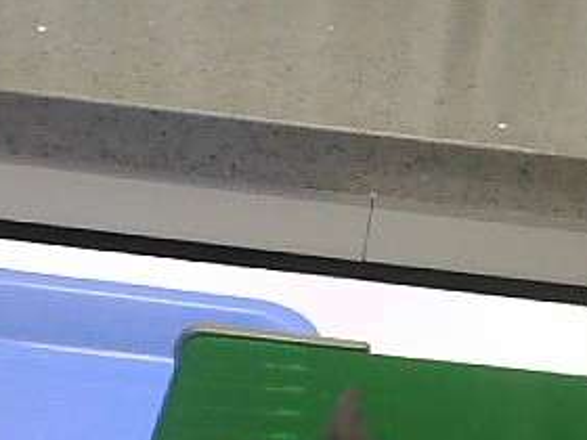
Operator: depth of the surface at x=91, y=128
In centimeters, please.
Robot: The surface at x=91, y=128 sits about 58.4 cm away.
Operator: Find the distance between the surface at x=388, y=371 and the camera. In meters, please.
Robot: About 0.414 m.
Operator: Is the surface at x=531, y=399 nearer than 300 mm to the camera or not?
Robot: No.
